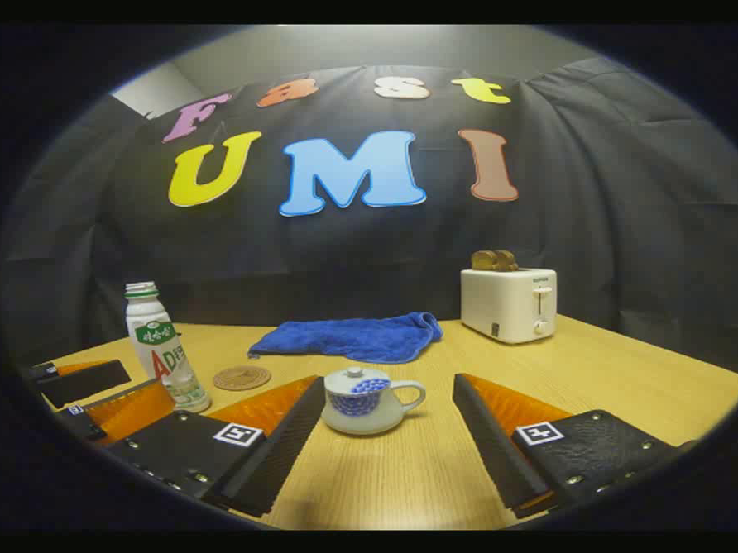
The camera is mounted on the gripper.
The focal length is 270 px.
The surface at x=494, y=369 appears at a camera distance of 0.34 metres.
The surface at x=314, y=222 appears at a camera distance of 0.71 metres.
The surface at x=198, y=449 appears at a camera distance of 0.05 metres.
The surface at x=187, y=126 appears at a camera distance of 0.73 metres.
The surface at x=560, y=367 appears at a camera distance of 0.29 metres.
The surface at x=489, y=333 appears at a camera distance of 0.49 metres.
